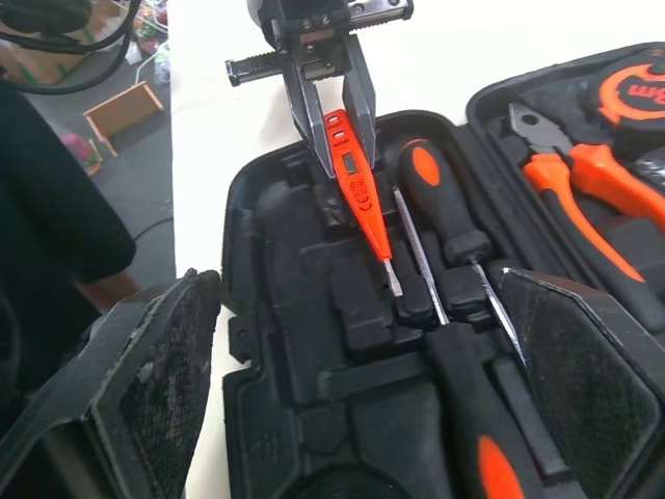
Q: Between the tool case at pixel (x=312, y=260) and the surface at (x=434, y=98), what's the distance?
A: 17.7 cm
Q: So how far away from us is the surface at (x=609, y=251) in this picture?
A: 17.8 cm
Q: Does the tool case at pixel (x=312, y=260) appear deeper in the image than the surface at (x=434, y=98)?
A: no
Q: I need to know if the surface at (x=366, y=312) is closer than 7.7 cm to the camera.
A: no
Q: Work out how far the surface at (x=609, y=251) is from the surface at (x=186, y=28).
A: 52.1 cm
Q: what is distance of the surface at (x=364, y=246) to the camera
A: 23.1 cm
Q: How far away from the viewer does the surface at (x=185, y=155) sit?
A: 34.8 cm
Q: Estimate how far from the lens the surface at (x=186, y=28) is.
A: 49.9 cm
